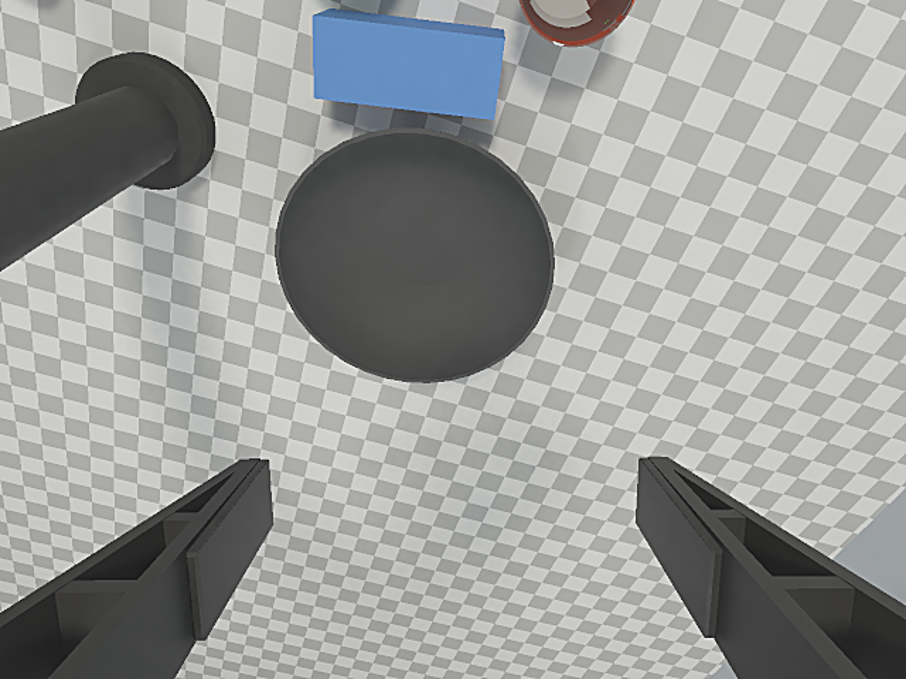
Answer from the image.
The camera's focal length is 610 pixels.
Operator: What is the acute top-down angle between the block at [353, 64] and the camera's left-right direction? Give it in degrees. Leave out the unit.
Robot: 6
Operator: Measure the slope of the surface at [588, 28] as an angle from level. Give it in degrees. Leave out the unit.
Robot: 81
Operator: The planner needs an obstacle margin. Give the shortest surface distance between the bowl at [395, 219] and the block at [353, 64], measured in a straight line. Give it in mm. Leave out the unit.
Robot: 10
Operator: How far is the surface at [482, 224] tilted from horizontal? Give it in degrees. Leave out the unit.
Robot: 10
